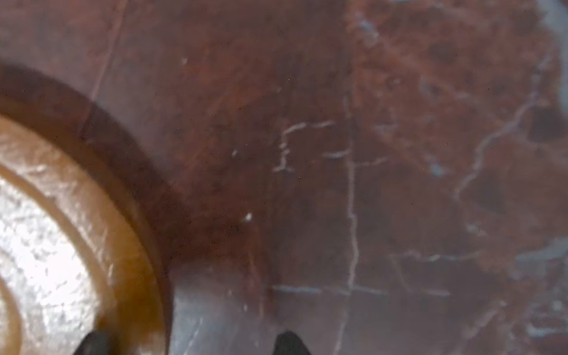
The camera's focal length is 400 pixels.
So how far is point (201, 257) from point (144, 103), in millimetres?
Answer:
39 millimetres.
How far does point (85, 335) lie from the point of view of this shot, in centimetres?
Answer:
8.9 centimetres.
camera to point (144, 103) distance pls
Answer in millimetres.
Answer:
87 millimetres.
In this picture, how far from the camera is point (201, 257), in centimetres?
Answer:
10.1 centimetres.
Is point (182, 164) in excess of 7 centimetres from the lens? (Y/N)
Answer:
Y.
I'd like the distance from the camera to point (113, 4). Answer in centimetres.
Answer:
7.8 centimetres.
